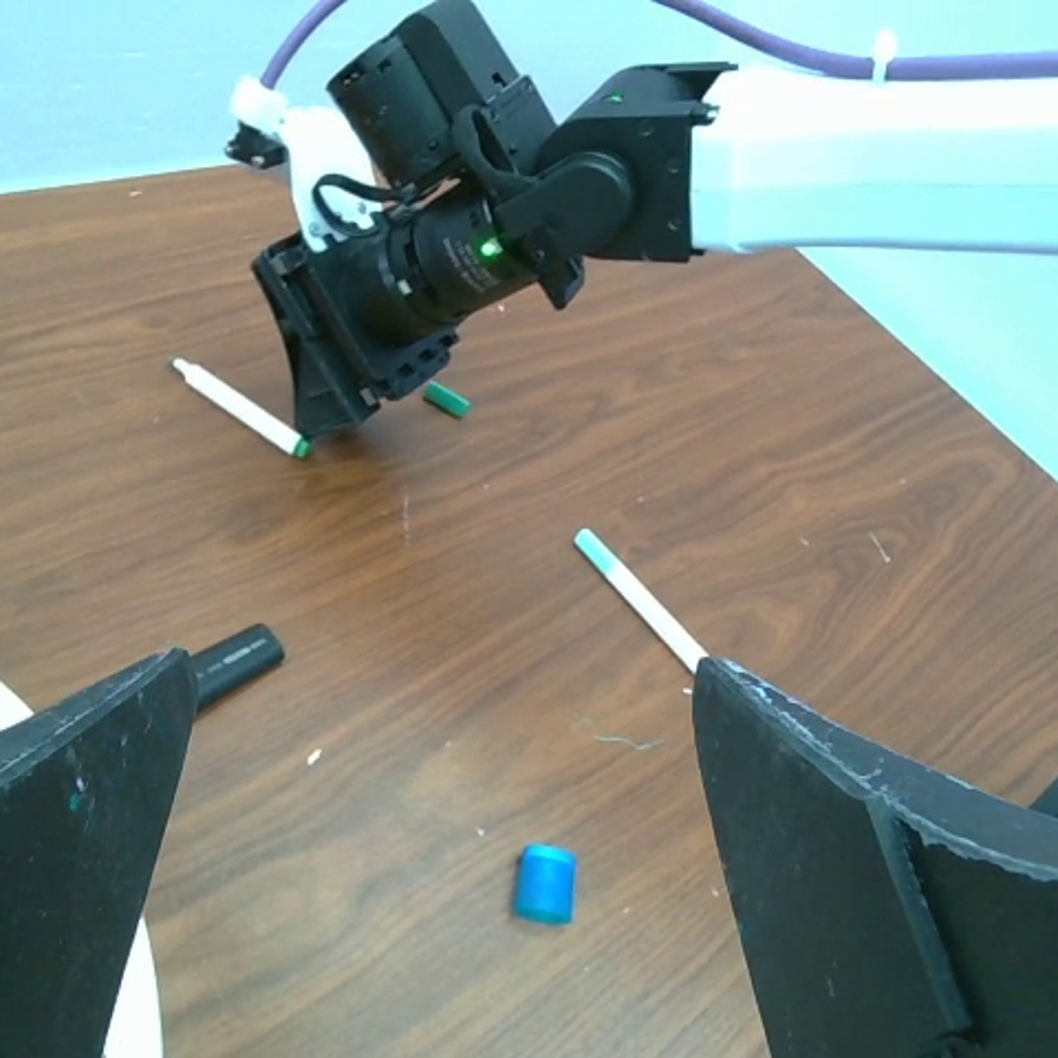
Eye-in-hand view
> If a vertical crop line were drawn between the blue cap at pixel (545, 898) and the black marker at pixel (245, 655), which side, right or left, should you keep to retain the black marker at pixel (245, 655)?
Left
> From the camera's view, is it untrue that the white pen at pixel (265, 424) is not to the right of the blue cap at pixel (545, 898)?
No
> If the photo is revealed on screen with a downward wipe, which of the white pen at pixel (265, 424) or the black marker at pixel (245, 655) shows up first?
The white pen
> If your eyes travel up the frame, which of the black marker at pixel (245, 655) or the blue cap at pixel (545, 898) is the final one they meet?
The black marker
